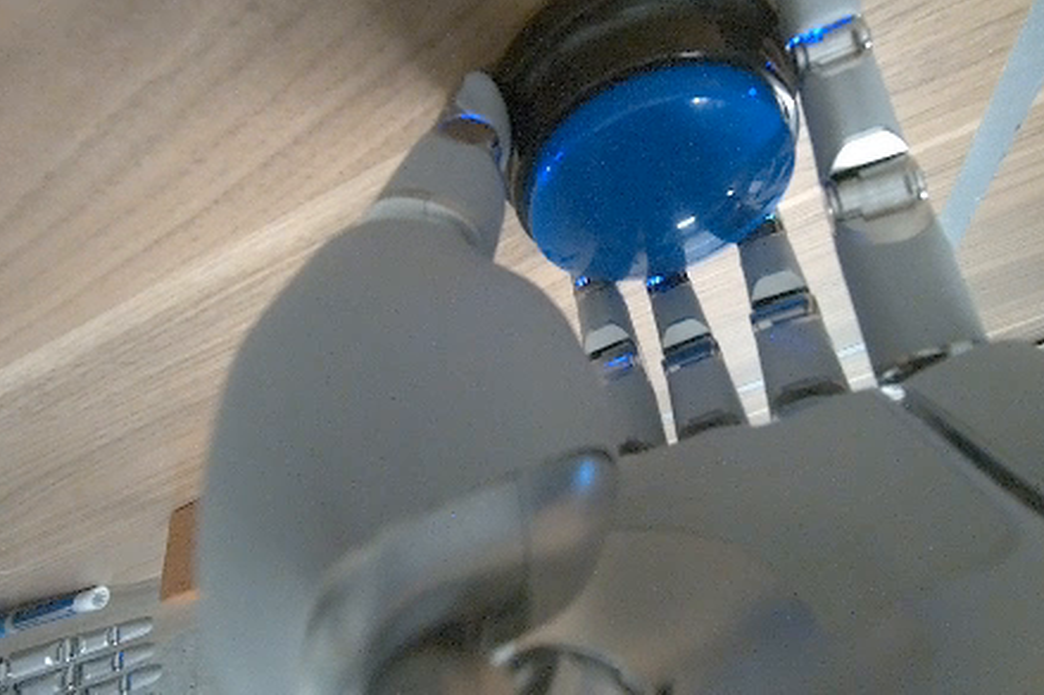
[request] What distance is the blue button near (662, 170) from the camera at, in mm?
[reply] 123 mm.
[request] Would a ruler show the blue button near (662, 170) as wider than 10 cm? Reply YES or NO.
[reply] NO.
